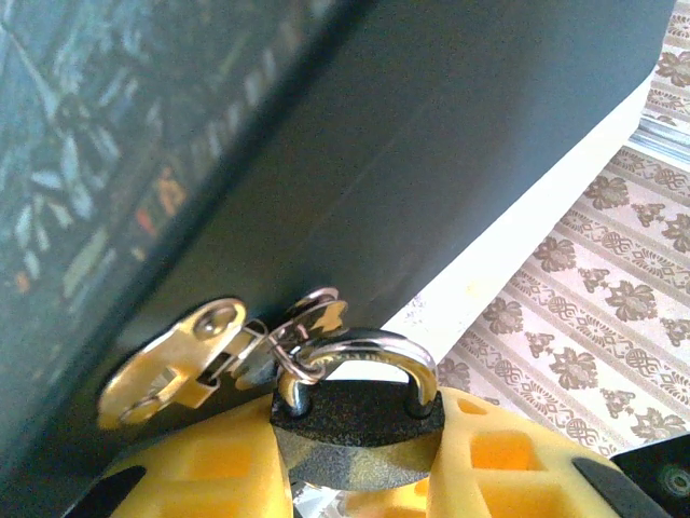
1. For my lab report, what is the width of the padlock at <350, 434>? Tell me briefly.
The estimated width of the padlock at <350, 434> is 32 millimetres.
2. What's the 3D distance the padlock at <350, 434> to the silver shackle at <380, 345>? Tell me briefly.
Straight-line distance, the padlock at <350, 434> to the silver shackle at <380, 345>: 17 millimetres.
